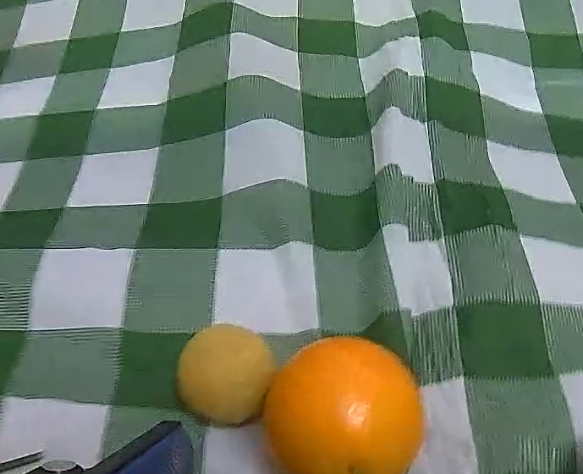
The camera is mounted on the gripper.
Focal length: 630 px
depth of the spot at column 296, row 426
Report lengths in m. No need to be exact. Roughly 0.13 meters.
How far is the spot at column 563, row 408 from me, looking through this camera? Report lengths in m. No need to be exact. Roughly 0.15 meters.
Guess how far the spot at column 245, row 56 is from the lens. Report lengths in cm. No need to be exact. Roughly 27 centimeters.
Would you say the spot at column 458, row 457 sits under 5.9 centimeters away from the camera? No.
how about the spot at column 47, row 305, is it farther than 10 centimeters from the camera Yes.
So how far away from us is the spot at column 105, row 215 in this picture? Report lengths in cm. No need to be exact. Roughly 22 centimeters.
